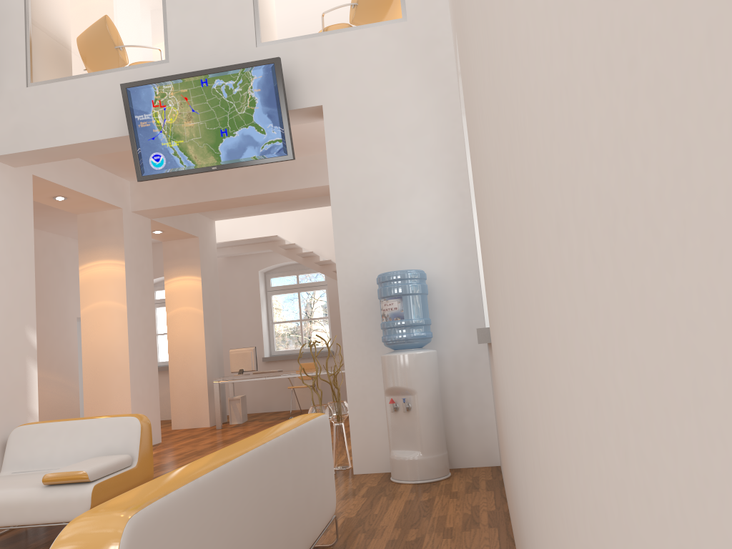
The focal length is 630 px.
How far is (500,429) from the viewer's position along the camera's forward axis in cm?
331

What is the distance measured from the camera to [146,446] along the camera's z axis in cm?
413

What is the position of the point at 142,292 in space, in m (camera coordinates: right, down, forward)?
(-2.90, 0.23, 8.24)

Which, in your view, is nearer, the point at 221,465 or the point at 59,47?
the point at 221,465

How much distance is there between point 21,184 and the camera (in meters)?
6.19

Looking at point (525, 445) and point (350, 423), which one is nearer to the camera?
point (525, 445)

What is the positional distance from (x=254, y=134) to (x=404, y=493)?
3.03m

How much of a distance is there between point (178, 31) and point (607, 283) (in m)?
5.94

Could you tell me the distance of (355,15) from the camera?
5326 millimetres

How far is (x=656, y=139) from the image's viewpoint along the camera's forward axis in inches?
8.7

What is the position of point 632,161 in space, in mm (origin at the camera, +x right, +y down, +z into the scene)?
(108, -46, 257)

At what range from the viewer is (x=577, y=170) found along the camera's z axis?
1.24 feet

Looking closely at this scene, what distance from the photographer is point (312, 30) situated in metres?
5.38

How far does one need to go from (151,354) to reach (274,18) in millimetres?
4763

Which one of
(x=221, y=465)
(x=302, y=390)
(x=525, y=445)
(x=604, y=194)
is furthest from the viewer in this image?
(x=302, y=390)

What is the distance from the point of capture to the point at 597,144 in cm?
32

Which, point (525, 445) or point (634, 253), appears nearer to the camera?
point (634, 253)

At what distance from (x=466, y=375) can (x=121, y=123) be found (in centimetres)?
367

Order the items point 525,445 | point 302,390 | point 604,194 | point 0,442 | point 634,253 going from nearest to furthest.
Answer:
point 634,253
point 604,194
point 525,445
point 0,442
point 302,390

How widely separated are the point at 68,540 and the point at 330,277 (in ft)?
34.4

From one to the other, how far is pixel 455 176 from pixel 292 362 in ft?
24.1

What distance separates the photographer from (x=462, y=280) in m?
4.92

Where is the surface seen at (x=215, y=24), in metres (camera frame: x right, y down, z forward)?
(-1.31, -2.17, 5.52)
